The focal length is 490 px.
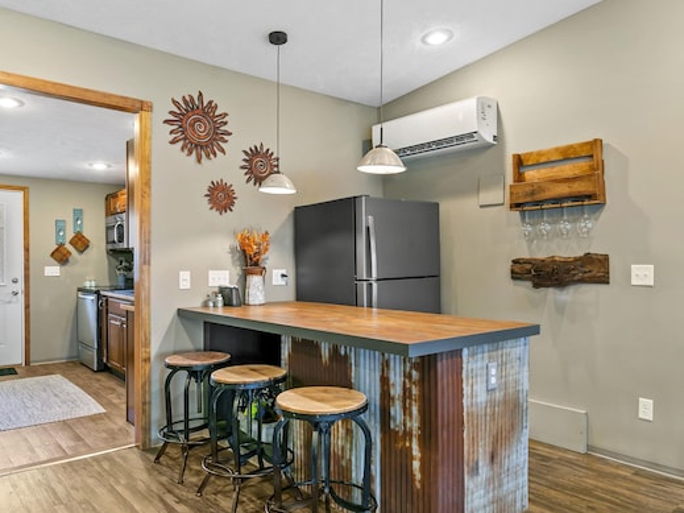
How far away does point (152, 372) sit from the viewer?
320 centimetres

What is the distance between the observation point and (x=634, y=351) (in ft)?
9.40

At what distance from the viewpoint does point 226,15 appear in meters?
2.92

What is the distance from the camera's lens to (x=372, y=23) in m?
3.05

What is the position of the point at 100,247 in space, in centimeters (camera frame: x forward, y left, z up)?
(666, 328, 12)

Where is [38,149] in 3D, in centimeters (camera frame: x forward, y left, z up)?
(498, 308, 108)

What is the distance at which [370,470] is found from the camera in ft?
7.17

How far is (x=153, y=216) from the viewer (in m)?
3.21

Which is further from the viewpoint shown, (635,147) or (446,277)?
(446,277)

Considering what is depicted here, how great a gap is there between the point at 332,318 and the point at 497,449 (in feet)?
3.25

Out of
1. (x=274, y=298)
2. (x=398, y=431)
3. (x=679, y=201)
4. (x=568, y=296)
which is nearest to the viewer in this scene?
(x=398, y=431)

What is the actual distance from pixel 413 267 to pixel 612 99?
165cm

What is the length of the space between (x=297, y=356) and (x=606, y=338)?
1.87 m

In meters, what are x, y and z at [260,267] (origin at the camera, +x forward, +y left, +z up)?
(3.62, 0.60, -0.08)

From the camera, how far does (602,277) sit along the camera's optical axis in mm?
2987

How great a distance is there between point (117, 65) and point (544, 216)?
2.92 meters

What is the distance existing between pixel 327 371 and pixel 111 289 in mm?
4171

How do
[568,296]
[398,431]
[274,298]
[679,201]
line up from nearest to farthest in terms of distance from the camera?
[398,431] → [679,201] → [568,296] → [274,298]

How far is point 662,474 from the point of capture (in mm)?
2716

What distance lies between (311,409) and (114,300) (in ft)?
12.5

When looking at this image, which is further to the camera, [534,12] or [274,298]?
[274,298]

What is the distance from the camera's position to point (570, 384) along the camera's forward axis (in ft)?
10.4

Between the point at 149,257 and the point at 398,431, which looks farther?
the point at 149,257
